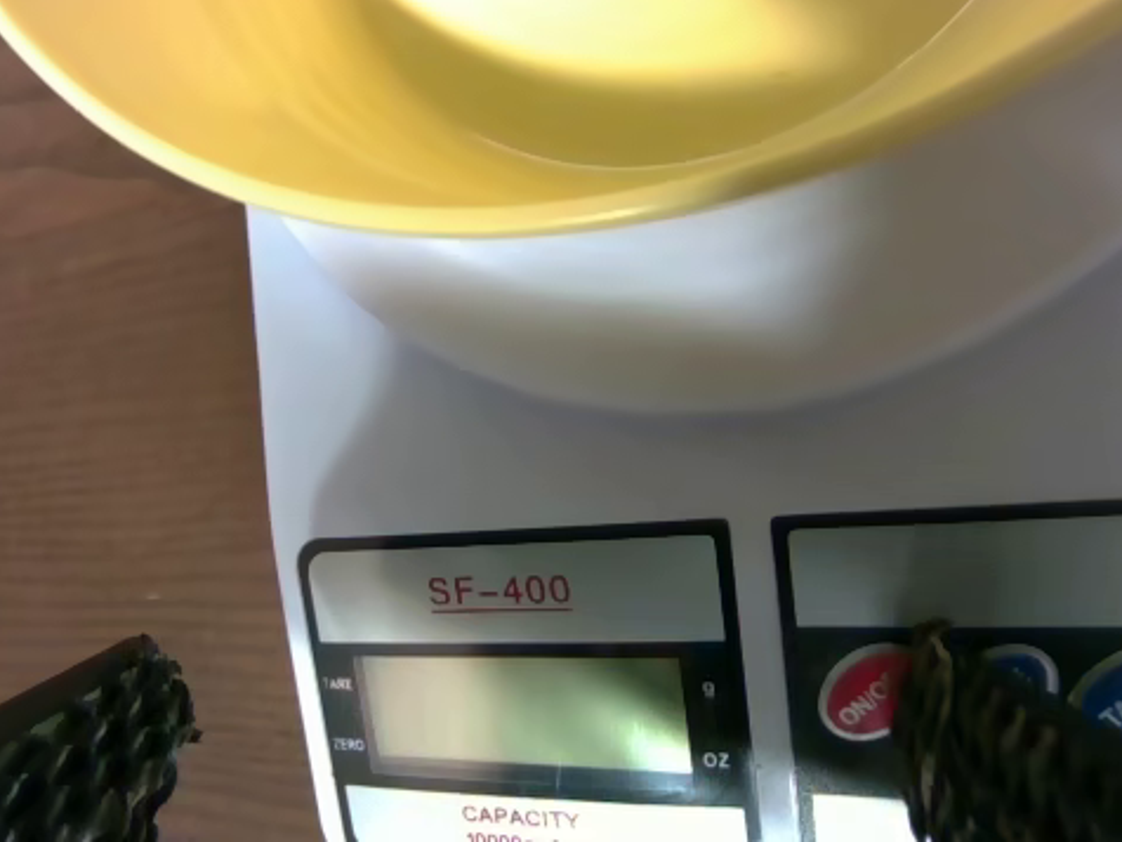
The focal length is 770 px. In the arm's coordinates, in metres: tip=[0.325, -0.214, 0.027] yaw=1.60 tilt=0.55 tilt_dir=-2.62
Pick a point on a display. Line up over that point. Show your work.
Display: at (489, 729)
Spot straight below the gripper: (566, 654)
Offset right in the picture ≈ -0.013 m
Offset up in the picture ≈ -0.014 m
Picture right, in the arm's axes = (cos(yaw), sin(yaw)) = (cos(1.60), sin(1.60)) = (-0.029, 1.000)
Picture up, in the arm's axes = (-sin(yaw), cos(yaw)) = (-1.000, -0.029)
Move = offset right * picture right + offset up * picture up = -0.013 * (-0.029, 1.000) + (-0.014) * (-1.000, -0.029) = (0.014, -0.013) m
Goal = tip + move = (0.325, -0.214) + (0.014, -0.013) = (0.339, -0.227) m
Length of the move = sqrt(0.014^2 + (-0.013)^2) = 0.019 m
Lined up before moving (within 0.02 m)? 0.019 < 0.02, so yes
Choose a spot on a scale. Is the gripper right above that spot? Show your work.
Scale: at (536, 465)
Spot straight below the gripper: (566, 654)
Offset right in the picture ≈ -0.004 m
Offset up in the picture ≈ 0.027 m
Picture right, in the arm's axes = (cos(yaw), sin(yaw)) = (cos(1.60), sin(1.60)) = (-0.029, 1.000)
Picture up, in the arm's axes = (-sin(yaw), cos(yaw)) = (-1.000, -0.029)
Move = offset right * picture right + offset up * picture up = -0.004 * (-0.029, 1.000) + 0.027 * (-1.000, -0.029) = (-0.027, -0.005) m
Goal = tip + move = (0.325, -0.214) + (-0.027, -0.005) = (0.298, -0.219) m
Length of the move = sqrt((-0.027)^2 + (-0.005)^2) = 0.027 m
Lined up (within 0.02 m)? 0.027 >= 0.02, so no
